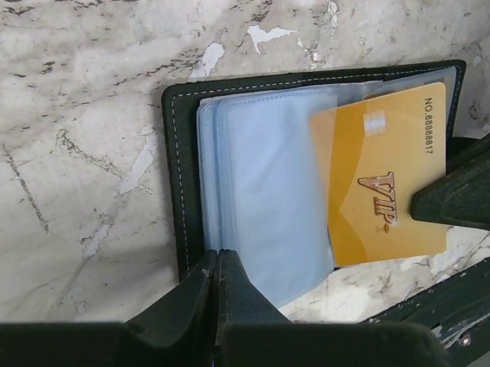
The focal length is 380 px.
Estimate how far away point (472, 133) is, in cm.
21.8
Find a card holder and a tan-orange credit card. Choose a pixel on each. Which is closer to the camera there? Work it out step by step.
Card holder: pixel (183, 95), depth ≈ 13.1 cm
Tan-orange credit card: pixel (377, 136), depth ≈ 15.8 cm
Compare the depths: 13.1 < 15.8
Closer: card holder
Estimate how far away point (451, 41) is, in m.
0.182
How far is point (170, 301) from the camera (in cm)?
9.2
